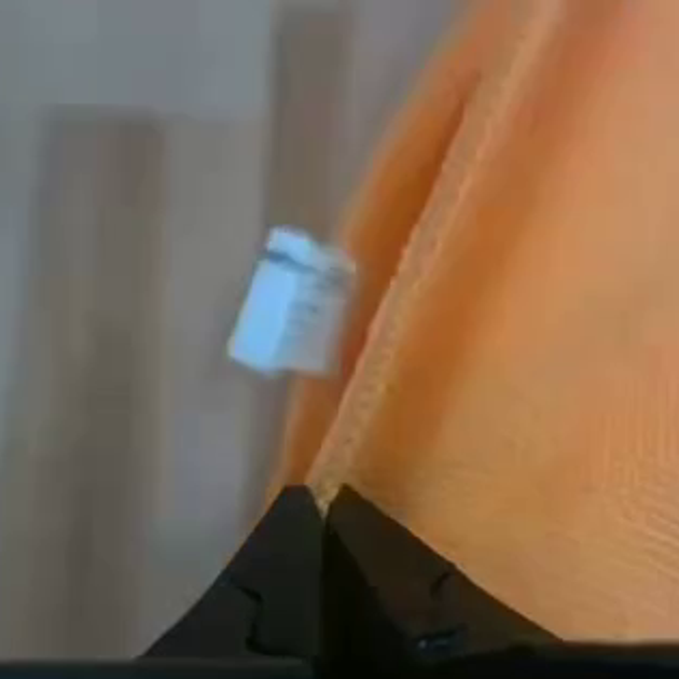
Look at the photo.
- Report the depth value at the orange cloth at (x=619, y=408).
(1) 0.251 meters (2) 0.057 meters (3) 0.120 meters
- 3
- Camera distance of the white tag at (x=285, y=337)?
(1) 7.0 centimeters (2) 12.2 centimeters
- 2
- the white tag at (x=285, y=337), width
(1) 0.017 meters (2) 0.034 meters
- 1
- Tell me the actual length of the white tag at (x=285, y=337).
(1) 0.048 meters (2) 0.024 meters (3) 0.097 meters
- 2
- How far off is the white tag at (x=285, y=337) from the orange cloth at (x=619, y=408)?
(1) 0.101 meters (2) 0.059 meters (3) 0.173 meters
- 2
